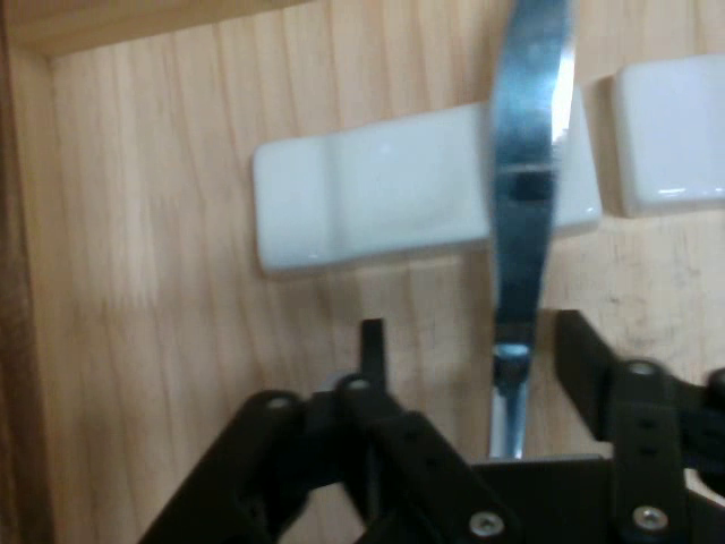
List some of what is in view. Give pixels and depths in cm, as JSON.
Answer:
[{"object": "metal knife", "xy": [522, 170], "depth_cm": 20.5}]

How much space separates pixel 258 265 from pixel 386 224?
0.05m

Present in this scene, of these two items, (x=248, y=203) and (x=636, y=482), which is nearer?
(x=636, y=482)

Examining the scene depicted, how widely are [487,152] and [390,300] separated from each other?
57 mm

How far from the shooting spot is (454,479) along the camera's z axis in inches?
4.03

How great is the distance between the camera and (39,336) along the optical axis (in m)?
0.15

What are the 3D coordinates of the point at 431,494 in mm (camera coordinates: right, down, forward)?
(10, 32, 99)

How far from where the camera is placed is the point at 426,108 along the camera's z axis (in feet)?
0.75

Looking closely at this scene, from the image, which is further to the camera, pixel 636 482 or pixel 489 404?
pixel 489 404

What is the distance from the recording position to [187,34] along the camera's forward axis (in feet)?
0.80

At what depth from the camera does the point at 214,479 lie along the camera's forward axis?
0.12 metres

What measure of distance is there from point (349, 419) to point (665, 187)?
0.398 ft

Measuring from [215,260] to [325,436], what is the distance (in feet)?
0.38

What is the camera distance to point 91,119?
251 mm

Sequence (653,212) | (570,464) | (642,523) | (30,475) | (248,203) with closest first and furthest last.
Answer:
(642,523) → (570,464) → (30,475) → (653,212) → (248,203)

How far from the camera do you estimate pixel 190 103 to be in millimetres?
244

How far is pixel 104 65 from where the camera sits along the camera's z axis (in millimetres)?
251

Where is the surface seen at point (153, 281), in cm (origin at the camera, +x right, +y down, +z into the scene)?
(-7.4, 0.4, 24.4)
